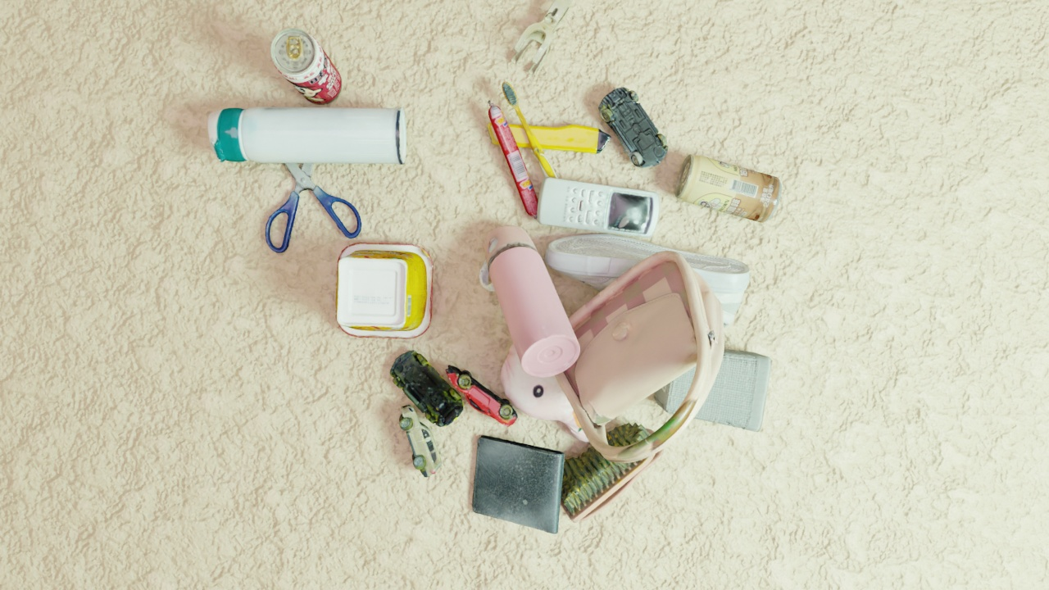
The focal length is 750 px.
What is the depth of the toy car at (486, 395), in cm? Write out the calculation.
Edges: (446, 370), (515, 421)
Real span ≈ 10.5 cm
Span in the image = √((515 - 446)² + (421 - 370)²) = 86 px
Distance from the camera = focal length · real span / span in the image = 750 · 10.5 / 86 = 91.6 cm
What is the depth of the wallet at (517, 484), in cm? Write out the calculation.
Edges: (473, 475), (561, 493)
Real span ≈ 10.8 cm
Span in the image = √((561 - 473)² + (493 - 475)²) = 90 px
Distance from the camera = focal length · real span / span in the image = 750 · 10.8 / 90 = 90.0 cm
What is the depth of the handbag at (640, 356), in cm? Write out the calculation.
Edges: (575, 419), (720, 303)
Real span ≈ 19.1 cm
Span in the image = √((720 - 575)² + (419 - 303)²) = 186 px
Distance from the camera = focal length · real span / span in the image = 750 · 19.1 / 186 = 77.0 cm
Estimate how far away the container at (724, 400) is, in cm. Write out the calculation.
Edges: (656, 392), (763, 414)
Real span ≈ 13.3 cm
Span in the image = √((763 - 656)² + (414 - 392)²) = 109 px
Distance from the camera = focal length · real span / span in the image = 750 · 13.3 / 109 = 91.5 cm
